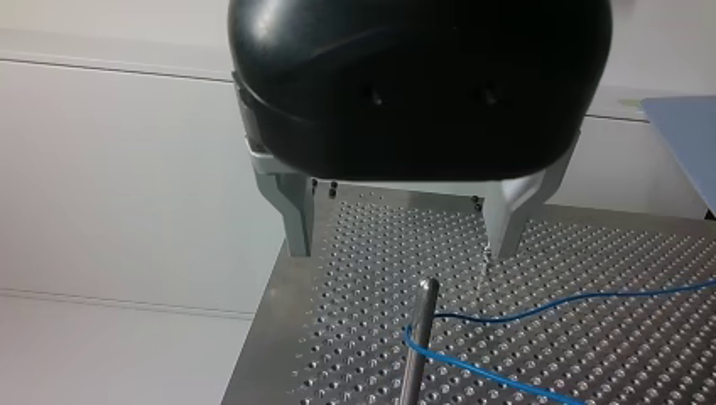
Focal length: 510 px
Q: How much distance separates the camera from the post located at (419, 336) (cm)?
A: 29.1 cm
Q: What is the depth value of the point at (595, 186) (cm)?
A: 123.8 cm
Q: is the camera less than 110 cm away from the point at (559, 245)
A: yes
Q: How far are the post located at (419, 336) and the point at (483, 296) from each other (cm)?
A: 27.3 cm
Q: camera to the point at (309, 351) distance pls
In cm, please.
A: 44.5 cm
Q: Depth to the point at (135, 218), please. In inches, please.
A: 52.7 in
